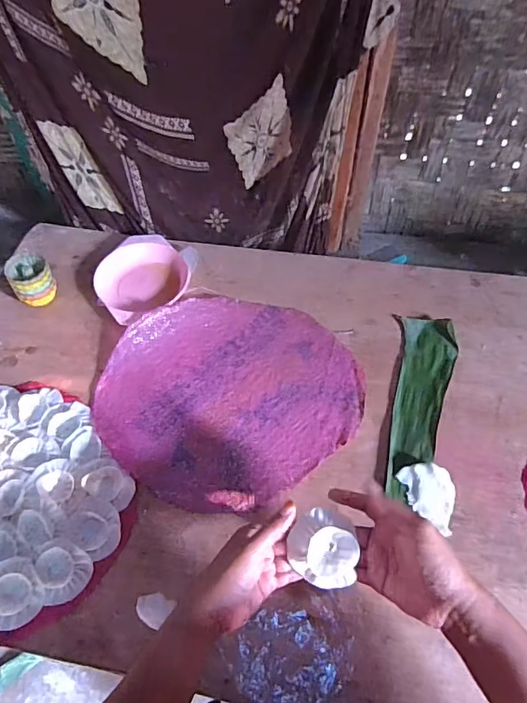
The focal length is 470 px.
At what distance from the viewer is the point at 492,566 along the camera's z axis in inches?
20.40

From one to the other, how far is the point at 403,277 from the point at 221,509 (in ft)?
1.535

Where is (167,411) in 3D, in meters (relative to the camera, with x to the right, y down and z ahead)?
(-0.133, 0.086, 0.634)

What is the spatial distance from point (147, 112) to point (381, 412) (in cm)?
52.9

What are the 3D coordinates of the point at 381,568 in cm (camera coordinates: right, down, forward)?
(11.3, 21.2, 44.1)

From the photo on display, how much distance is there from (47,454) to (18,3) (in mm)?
555

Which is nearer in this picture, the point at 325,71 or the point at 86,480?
the point at 86,480

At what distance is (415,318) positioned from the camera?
0.729 m

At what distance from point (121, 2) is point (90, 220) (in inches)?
13.54

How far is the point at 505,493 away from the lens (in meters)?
0.568

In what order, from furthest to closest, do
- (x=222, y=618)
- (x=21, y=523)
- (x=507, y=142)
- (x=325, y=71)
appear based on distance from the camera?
1. (x=507, y=142)
2. (x=325, y=71)
3. (x=21, y=523)
4. (x=222, y=618)

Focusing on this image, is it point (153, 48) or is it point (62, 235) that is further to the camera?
point (62, 235)

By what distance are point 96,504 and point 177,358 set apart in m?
0.238

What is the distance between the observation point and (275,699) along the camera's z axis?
0.440m

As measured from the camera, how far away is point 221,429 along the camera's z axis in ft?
2.042

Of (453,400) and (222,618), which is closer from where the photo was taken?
(222,618)

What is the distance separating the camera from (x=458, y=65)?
2.398 ft

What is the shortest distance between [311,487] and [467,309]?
1.214ft

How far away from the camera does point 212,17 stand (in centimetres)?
59.0

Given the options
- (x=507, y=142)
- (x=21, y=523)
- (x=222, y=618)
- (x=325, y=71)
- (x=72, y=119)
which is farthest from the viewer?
(x=507, y=142)

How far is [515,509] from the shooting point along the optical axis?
55.7 cm

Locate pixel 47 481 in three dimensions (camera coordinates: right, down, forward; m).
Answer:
(-0.269, 0.164, 0.552)

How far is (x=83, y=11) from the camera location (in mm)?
598
